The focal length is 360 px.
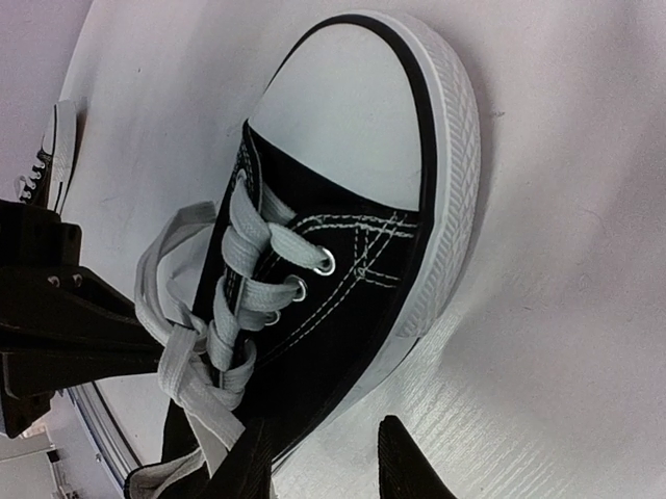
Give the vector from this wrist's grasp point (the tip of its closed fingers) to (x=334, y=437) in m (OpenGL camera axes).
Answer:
(0.002, -0.032, -0.051)

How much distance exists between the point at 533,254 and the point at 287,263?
0.255ft

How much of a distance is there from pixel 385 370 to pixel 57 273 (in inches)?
5.49

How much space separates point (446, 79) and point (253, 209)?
0.217 ft

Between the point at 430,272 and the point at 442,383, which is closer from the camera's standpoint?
the point at 430,272

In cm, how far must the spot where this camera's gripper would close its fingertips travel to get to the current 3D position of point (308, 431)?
3.3

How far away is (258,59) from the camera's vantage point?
0.17 m

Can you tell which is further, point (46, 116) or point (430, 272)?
point (46, 116)

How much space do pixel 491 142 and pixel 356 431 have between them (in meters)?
0.12

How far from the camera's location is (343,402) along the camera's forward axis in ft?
0.38

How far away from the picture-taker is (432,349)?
119mm

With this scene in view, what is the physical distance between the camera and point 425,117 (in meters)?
0.08

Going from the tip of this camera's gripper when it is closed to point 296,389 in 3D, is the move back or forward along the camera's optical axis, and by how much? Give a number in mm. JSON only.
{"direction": "forward", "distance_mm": 27}

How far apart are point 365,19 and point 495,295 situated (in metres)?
0.09

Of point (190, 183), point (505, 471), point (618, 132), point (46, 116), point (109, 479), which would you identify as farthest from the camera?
point (46, 116)

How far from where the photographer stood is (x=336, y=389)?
112 millimetres

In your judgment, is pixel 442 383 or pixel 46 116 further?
pixel 46 116

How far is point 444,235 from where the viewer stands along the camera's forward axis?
92 mm

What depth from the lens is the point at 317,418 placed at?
0.12m

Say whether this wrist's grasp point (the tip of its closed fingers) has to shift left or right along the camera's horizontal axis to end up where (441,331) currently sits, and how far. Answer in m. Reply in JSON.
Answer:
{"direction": "right", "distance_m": 0.038}

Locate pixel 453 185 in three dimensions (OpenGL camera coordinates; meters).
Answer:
(0.033, 0.017, -0.089)

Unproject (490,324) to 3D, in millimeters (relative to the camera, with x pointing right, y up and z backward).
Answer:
(54, -25, -108)

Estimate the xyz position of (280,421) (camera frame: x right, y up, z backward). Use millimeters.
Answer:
(-17, -66, -126)

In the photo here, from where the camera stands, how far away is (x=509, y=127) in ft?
0.33

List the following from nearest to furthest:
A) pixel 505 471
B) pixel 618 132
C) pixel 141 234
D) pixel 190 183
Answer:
pixel 618 132
pixel 505 471
pixel 190 183
pixel 141 234

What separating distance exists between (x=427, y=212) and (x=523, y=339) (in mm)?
55

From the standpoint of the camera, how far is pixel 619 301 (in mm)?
83
